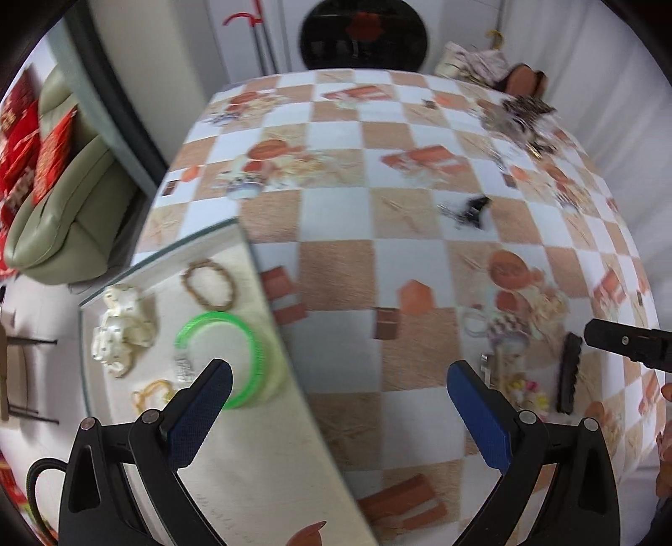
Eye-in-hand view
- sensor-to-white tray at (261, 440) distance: 162 mm
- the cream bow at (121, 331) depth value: 140 mm
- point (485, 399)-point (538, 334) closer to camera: point (485, 399)
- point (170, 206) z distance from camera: 252 mm
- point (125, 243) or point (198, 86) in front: point (198, 86)
